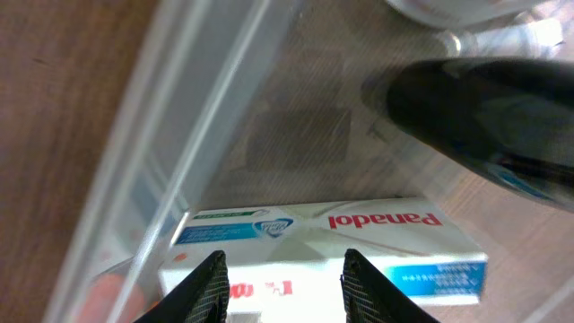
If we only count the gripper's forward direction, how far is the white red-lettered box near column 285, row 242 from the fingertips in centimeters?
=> 1.9 cm.
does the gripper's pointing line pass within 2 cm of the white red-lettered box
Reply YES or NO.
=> YES.
